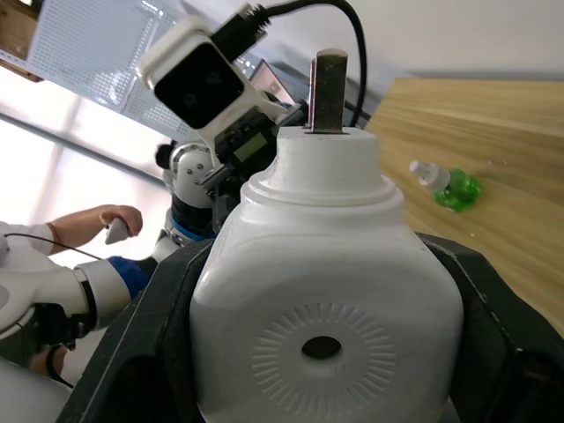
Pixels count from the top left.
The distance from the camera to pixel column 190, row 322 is 0.07 meters.
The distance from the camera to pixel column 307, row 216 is 0.07 meters.
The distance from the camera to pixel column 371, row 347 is 0.07 meters.
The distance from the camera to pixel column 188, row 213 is 0.34 meters.
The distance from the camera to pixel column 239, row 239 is 0.07 meters.
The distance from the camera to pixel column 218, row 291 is 0.06 meters.
